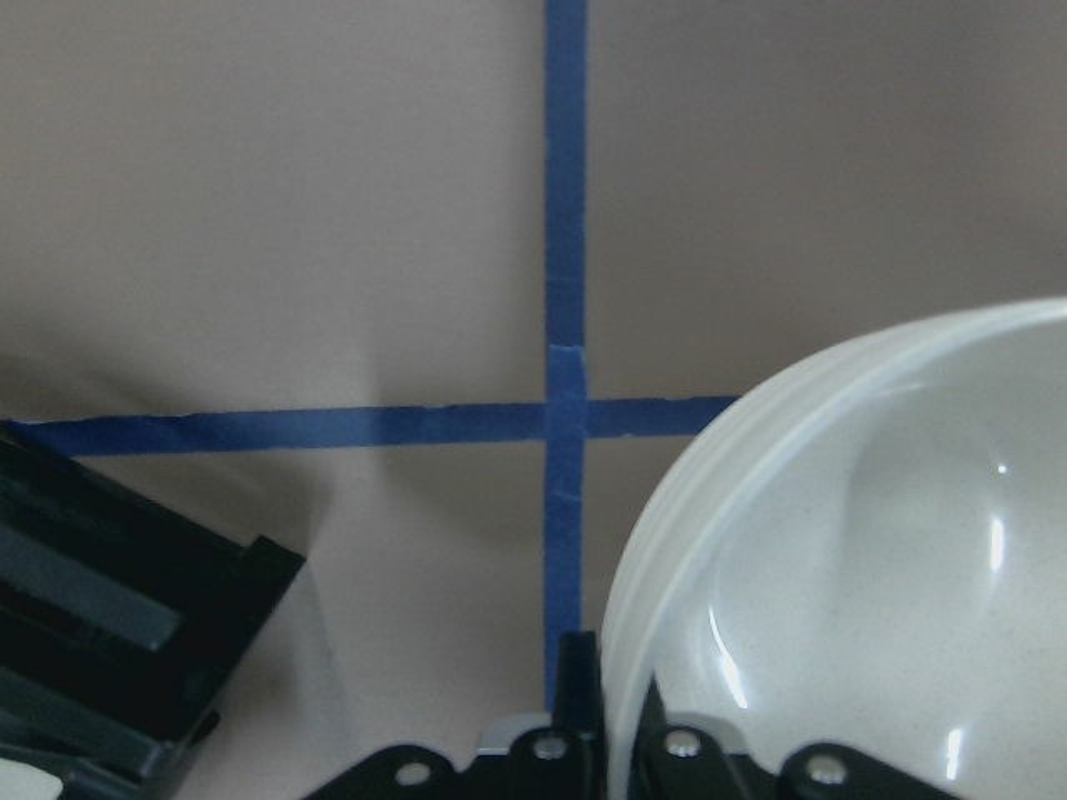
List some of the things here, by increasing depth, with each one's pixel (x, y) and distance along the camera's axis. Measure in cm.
- black plastic object: [124, 619]; 15.2 cm
- blue tape: [564, 97]; 18.1 cm
- blue tape: [489, 422]; 19.4 cm
- blue tape: [632, 417]; 19.5 cm

